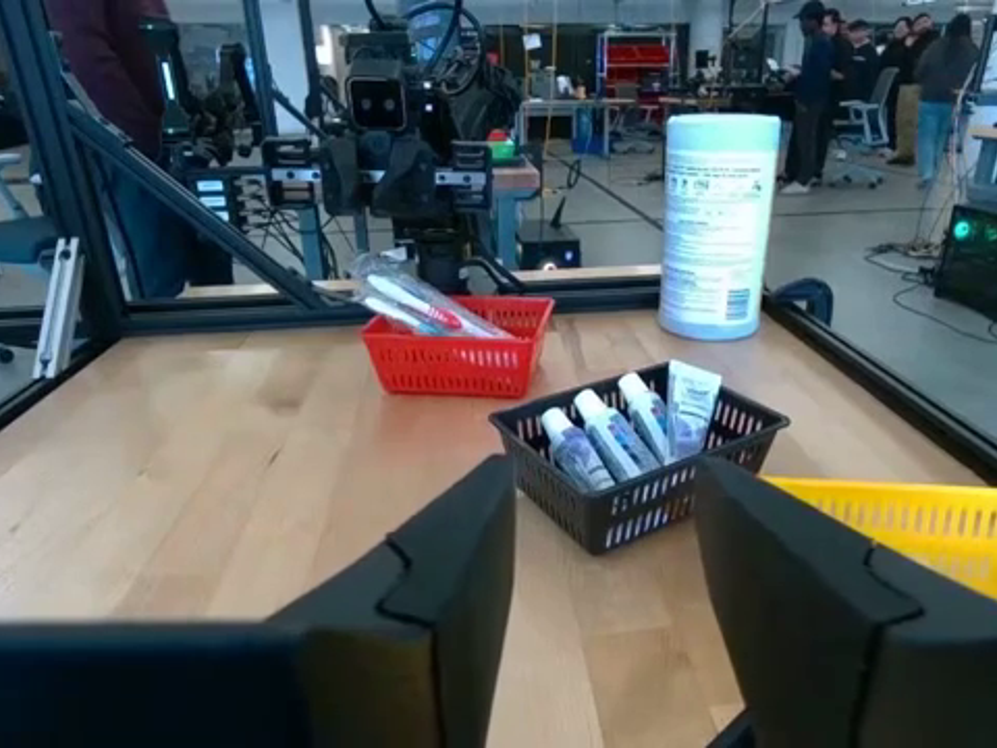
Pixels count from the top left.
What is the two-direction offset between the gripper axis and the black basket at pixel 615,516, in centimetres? right: 2.5, down: 14.6
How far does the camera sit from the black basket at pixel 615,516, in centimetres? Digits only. 36.4
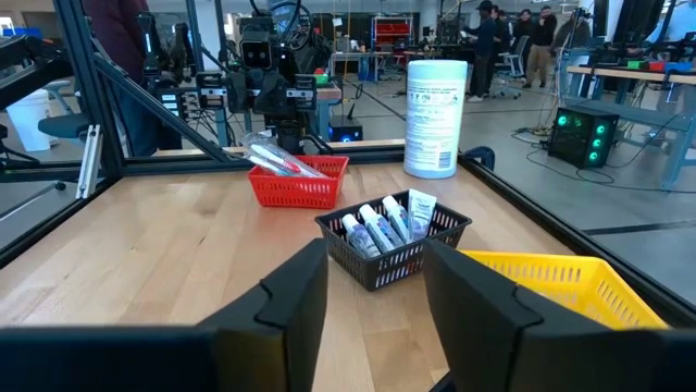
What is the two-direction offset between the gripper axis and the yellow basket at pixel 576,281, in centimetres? right: 20.8, down: 13.9
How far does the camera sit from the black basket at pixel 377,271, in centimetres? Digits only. 36.3
